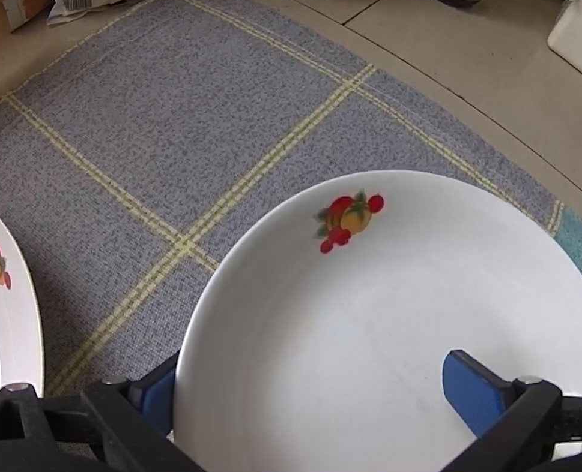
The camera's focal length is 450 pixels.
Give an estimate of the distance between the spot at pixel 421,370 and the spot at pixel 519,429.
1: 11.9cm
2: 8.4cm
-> 2: 8.4cm
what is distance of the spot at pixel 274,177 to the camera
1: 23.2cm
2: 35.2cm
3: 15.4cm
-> 1: 23.2cm
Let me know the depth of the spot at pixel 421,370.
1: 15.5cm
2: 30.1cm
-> 1: 15.5cm
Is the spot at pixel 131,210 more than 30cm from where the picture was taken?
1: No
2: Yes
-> 1: No
